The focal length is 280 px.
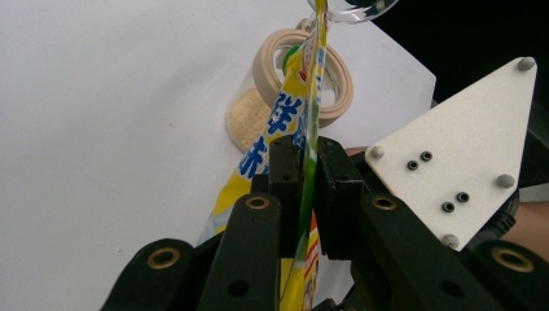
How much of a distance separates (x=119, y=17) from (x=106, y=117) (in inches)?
4.20

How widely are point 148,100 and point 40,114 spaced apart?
7.6cm

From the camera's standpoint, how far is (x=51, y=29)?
23.3 cm

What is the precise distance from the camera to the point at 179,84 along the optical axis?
0.265 metres

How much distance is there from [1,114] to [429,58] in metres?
1.086

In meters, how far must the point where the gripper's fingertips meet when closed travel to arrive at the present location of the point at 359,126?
0.255

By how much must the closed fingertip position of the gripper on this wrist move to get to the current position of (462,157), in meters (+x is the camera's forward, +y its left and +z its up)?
(0.008, -0.071, 0.001)

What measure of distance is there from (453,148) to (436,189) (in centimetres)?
2.0

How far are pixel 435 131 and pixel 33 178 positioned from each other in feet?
0.815

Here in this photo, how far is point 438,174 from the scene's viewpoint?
0.392 feet

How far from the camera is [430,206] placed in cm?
11.7

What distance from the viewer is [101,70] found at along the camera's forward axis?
23.9cm

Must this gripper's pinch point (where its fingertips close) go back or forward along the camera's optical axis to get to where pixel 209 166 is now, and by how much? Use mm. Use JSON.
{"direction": "forward", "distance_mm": 137}

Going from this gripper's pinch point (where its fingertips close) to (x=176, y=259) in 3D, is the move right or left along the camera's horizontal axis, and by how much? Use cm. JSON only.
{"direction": "left", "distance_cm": 3.0}

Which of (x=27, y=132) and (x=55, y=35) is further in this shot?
(x=55, y=35)

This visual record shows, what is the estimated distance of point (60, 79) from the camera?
22.2 cm

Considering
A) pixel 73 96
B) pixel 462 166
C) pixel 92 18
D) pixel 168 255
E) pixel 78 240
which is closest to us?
pixel 168 255

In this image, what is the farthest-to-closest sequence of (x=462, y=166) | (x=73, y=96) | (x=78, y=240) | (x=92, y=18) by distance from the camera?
(x=92, y=18)
(x=73, y=96)
(x=78, y=240)
(x=462, y=166)

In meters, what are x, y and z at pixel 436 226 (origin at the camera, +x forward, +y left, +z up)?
(0.115, -0.067, -0.029)

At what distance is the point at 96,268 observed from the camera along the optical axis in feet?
0.618

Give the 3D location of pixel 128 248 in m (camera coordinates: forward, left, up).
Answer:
(0.201, 0.105, -0.066)

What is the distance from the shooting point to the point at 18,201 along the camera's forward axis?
18.4cm

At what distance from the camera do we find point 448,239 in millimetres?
113

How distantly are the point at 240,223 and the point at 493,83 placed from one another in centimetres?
13.0

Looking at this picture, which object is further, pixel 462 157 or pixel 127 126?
pixel 127 126

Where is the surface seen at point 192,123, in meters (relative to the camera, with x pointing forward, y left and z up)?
(0.256, 0.075, 0.029)

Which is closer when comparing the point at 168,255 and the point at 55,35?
the point at 168,255
